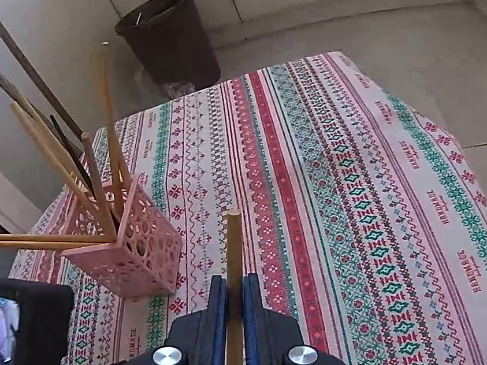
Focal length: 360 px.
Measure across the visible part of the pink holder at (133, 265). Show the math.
Actual size ≈ 9.1 cm
Edge pixels: (104, 286), (167, 220)
Size in pixels = √((167 − 104)² + (286 − 220)²) = 91 px
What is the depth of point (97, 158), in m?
0.553
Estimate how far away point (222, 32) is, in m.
1.158
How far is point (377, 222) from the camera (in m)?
0.309
